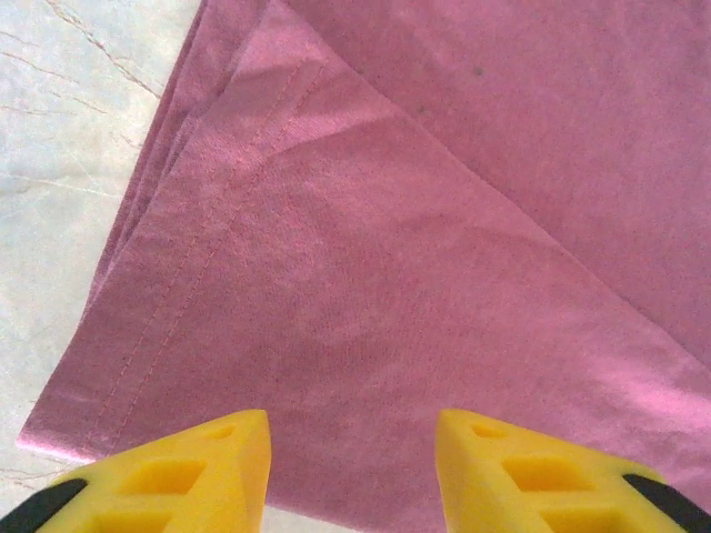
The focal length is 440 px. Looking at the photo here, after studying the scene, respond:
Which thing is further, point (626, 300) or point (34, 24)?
point (626, 300)

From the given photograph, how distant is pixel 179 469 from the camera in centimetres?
7.1

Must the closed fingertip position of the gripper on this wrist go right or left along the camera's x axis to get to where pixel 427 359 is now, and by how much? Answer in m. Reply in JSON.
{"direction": "right", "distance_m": 0.027}

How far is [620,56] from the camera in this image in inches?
6.37

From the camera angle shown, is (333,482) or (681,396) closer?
(333,482)

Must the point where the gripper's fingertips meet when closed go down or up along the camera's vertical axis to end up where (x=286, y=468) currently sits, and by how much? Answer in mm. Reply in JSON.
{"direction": "down", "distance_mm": 32}

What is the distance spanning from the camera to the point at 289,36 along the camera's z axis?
0.132m

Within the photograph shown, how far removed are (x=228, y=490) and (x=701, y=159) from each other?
8.32 inches

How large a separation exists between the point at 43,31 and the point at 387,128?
0.100 metres

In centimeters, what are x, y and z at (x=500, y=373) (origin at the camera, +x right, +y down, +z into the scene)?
(5.6, 3.9, 16.2)

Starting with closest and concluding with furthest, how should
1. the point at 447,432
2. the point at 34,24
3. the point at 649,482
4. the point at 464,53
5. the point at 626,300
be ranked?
1. the point at 649,482
2. the point at 447,432
3. the point at 34,24
4. the point at 464,53
5. the point at 626,300

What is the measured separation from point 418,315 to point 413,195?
4.1cm

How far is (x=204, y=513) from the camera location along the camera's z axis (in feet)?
0.184

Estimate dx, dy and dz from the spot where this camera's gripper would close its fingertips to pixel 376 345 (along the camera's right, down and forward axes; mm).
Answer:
(8, -9, 56)

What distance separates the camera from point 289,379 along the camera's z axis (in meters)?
0.142

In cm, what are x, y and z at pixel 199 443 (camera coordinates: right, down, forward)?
(-2.6, 3.0, 7.4)

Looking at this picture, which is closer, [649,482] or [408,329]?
[649,482]

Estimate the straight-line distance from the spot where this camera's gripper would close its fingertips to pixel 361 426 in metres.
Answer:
0.061

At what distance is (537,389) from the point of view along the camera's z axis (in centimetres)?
16.6

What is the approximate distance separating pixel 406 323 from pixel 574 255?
72 mm

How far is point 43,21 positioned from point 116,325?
0.279 feet

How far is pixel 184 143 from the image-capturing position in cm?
12.8

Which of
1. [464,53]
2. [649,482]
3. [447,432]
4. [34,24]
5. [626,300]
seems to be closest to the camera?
[649,482]

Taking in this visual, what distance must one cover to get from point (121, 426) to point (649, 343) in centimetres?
19.9

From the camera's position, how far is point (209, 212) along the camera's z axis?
0.131 metres

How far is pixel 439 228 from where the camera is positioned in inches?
5.91

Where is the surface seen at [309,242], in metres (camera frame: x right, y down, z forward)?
(-0.013, -0.008, 0.140)
